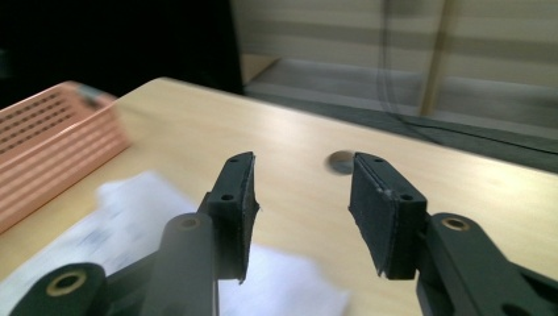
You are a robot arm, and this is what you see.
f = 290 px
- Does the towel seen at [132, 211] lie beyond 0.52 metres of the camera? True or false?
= False
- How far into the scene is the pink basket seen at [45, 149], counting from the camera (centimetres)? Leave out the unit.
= 39.8
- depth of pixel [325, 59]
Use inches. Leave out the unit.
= 61.2
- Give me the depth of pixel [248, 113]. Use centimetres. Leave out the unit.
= 52.0
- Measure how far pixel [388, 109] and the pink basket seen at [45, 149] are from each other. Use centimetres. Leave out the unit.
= 146.9
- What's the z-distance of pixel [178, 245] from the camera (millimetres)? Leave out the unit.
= 61
